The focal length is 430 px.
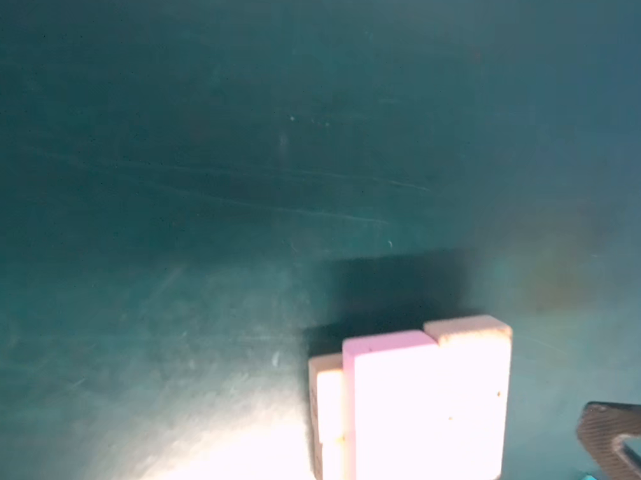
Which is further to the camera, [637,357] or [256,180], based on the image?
[637,357]

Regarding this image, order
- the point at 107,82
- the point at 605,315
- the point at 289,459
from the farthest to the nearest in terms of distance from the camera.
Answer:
the point at 605,315 → the point at 289,459 → the point at 107,82

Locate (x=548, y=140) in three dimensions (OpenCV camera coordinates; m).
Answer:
(0.094, -0.039, 0.165)

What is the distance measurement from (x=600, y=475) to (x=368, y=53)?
0.237m

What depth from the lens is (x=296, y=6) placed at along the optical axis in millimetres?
140

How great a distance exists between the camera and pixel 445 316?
166mm

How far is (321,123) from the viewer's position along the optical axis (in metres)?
0.146

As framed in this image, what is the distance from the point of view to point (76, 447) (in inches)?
5.68

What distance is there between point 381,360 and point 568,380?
122 mm

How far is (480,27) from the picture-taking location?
152 mm

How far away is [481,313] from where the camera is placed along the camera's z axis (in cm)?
16.9

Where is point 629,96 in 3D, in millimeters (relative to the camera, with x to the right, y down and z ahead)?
(137, -61, 171)

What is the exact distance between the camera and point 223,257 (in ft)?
0.478

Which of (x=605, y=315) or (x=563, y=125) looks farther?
(x=605, y=315)

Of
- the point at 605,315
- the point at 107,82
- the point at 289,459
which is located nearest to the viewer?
the point at 107,82

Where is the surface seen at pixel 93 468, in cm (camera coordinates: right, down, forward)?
(-6.8, 6.6, 14.6)

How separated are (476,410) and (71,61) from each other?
0.499ft

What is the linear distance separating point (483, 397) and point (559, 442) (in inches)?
3.66

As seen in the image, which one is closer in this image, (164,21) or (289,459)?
(164,21)

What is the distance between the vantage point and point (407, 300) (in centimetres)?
16.1

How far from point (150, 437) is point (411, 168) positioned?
12.0 cm

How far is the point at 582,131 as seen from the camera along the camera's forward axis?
0.551 ft

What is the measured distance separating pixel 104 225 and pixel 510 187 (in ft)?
0.453
